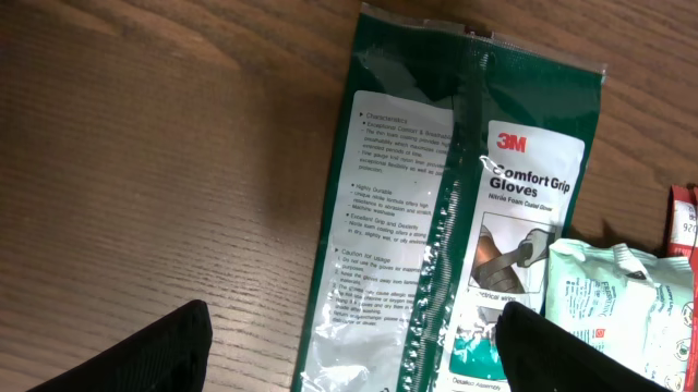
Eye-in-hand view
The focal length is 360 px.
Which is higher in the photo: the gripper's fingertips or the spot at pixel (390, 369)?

The gripper's fingertips are higher in the photo.

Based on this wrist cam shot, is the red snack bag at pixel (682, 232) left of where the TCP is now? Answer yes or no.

No

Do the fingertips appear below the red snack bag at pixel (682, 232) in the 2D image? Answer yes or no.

Yes.

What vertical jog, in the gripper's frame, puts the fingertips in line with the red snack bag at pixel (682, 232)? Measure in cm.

It's 3.5 centimeters down.

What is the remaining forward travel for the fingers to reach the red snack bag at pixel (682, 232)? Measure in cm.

10.2 centimeters ahead.

